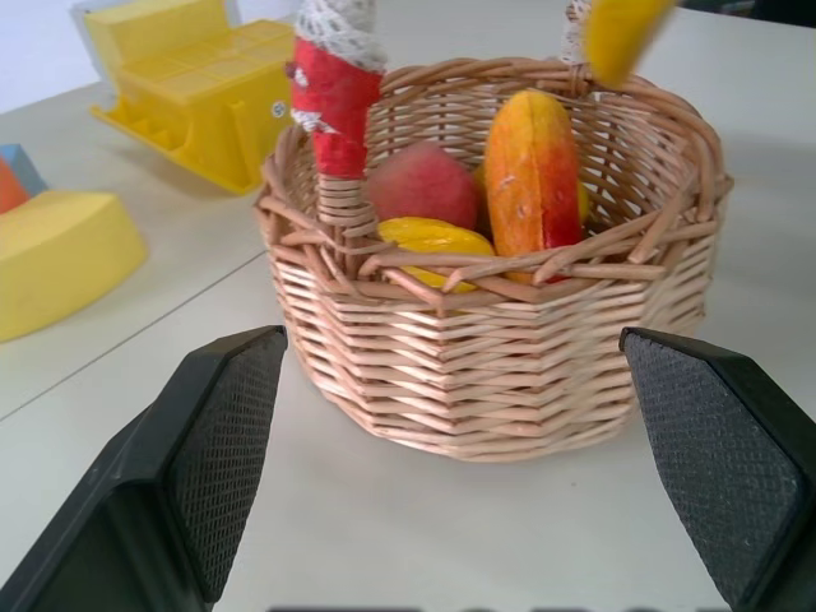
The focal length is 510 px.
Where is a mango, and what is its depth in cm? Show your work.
Pixel: (531, 156)
Edge pixels: (485, 175), (578, 169)
Apparent span = √((578 − 485)² + (175 − 169)²) = 93 px
True span ≈ 4.4 cm
Distance from the camera = focal length × true span ÷ apparent span = 510 × 4.4 ÷ 93 = 24.1 cm
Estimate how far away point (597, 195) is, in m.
0.284
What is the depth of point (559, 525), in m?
0.193
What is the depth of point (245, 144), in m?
0.375
